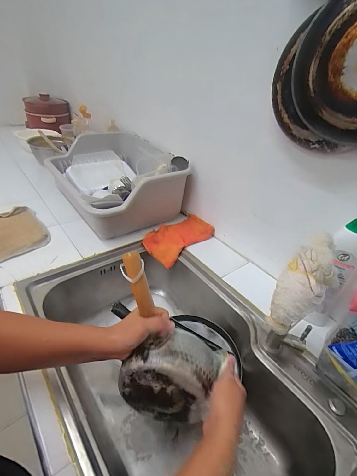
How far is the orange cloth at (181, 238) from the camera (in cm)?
81.2
